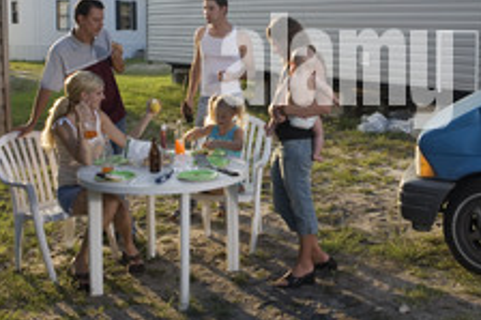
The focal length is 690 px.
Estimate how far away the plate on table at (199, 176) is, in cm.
448.8
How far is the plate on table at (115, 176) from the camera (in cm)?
442.6
